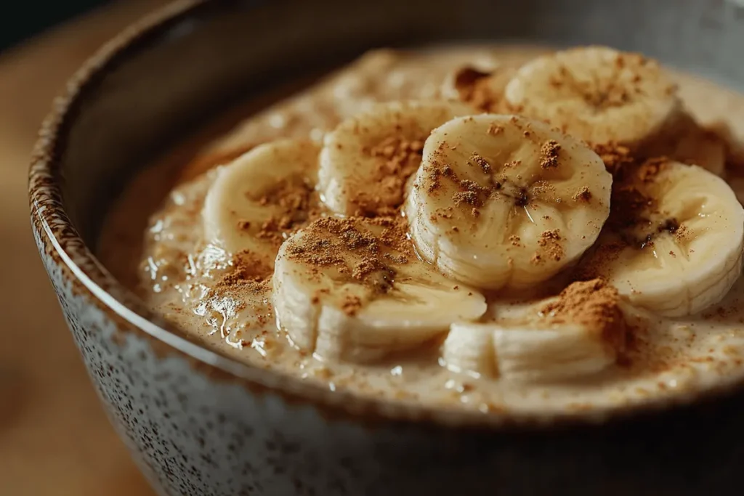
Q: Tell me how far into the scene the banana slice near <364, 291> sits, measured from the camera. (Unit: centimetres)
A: 19.6 cm
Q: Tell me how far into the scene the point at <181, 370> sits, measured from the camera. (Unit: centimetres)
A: 17.7 cm
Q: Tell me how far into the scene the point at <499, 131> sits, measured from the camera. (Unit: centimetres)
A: 21.4 cm
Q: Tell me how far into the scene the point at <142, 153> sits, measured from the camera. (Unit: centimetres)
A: 27.1 cm
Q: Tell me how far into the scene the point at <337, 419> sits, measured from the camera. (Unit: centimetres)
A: 16.9 cm
